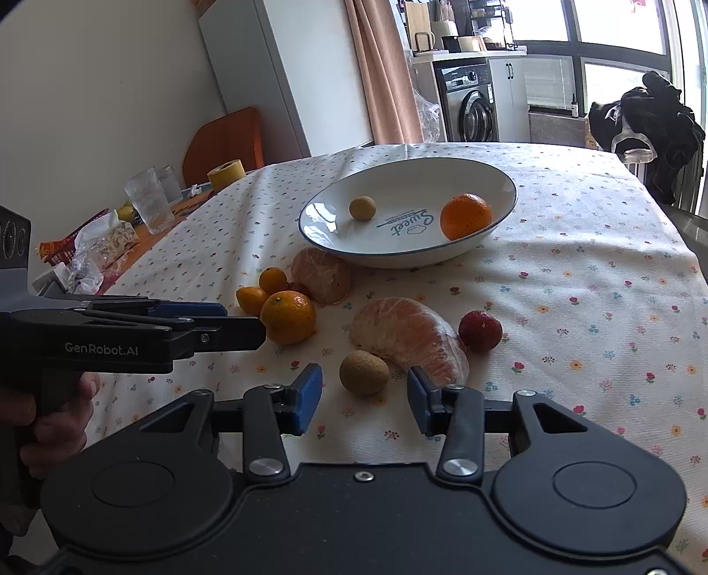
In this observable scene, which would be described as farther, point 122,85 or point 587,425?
point 122,85

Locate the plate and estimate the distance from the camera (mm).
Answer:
[505, 177], 287 mm

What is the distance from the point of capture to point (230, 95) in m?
1.229

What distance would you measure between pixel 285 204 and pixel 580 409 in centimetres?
44.4

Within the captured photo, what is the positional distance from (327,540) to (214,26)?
1.617m

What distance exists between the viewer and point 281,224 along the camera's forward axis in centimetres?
41.7

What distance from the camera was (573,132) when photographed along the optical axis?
2004mm

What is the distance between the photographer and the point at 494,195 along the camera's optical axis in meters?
0.288

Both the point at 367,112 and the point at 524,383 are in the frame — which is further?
the point at 367,112

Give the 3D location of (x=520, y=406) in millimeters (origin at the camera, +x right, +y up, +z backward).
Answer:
(45, -32, -77)

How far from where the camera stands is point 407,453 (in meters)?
0.152

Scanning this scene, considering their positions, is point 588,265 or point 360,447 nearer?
point 360,447

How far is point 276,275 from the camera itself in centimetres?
28.3

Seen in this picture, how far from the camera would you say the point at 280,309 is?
0.224m

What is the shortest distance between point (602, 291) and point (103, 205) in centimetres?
155.7

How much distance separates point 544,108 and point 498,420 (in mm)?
3025

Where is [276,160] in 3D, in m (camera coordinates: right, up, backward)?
(-0.322, 0.521, -1.266)

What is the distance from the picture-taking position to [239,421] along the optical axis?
84 mm
